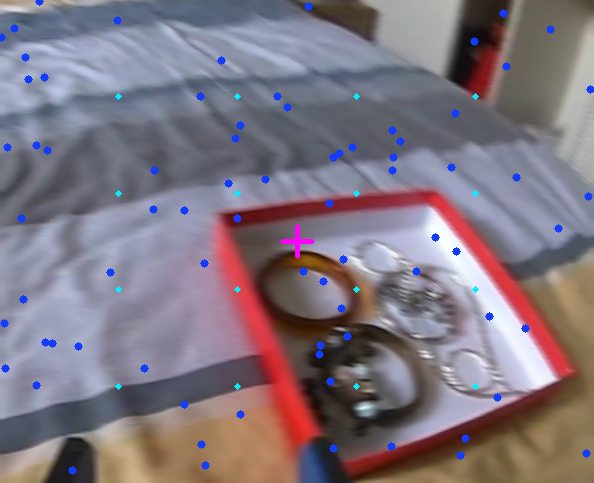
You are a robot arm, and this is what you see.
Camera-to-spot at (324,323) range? Roughly 0.338 m.
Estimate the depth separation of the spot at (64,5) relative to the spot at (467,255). Roughly 0.612 m.
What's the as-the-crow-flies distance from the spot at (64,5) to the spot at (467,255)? Roughly 1.085 m.
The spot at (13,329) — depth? Roughly 0.293 m.
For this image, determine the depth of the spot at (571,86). Roughly 1.694 m.
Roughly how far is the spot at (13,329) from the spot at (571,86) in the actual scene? Roughly 2.013 m.
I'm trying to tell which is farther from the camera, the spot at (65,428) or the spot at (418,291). The spot at (418,291).
